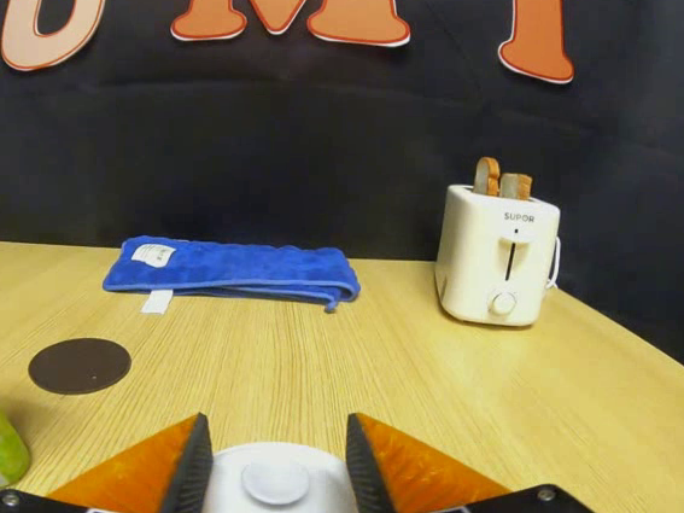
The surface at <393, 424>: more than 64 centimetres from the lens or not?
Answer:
nope
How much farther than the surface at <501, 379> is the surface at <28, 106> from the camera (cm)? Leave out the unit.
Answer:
14.4
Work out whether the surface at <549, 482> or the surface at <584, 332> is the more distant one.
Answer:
surface at <584, 332>
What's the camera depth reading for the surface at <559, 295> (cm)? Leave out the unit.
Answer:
62.3
